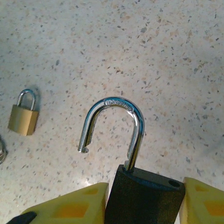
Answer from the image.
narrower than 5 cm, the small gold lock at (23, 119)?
Yes.
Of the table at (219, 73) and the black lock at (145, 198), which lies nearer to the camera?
The black lock.
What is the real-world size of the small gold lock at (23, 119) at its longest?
4.3 cm.
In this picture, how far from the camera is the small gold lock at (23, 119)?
17.7 cm.
